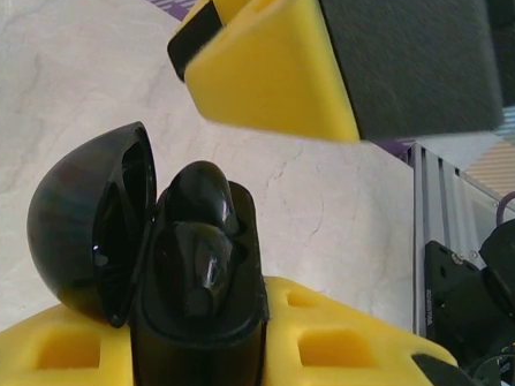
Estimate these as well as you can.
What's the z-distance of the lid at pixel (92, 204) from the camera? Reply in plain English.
Looks like 6.6 cm.

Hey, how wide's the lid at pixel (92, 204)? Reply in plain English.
Looks like 2.0 cm.

